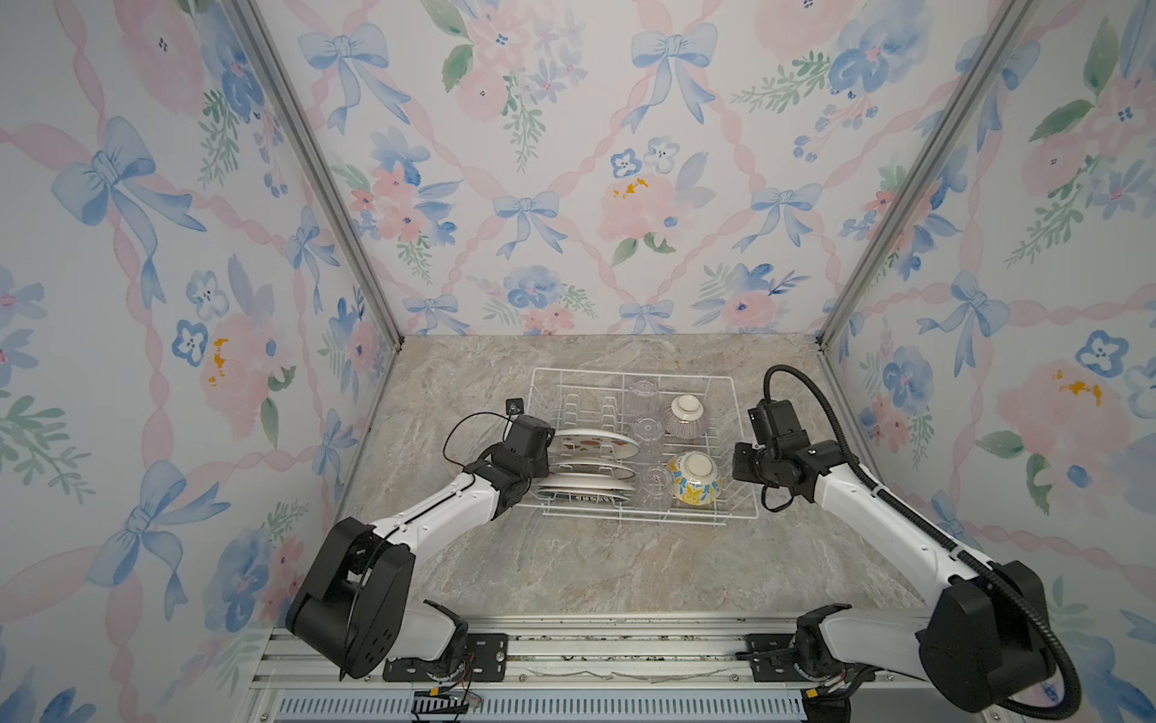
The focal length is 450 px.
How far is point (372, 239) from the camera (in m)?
1.026
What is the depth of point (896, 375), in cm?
99.1
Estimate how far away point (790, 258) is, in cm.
106.4
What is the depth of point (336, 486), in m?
0.986
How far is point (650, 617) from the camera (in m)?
0.819
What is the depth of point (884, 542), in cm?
50.2
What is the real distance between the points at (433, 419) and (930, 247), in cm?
111.4
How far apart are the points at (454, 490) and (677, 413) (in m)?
0.559
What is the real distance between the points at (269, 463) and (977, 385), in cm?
121.5
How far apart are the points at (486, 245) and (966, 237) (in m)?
0.953
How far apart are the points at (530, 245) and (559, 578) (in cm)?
72.1
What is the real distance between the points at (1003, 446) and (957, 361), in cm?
17.3
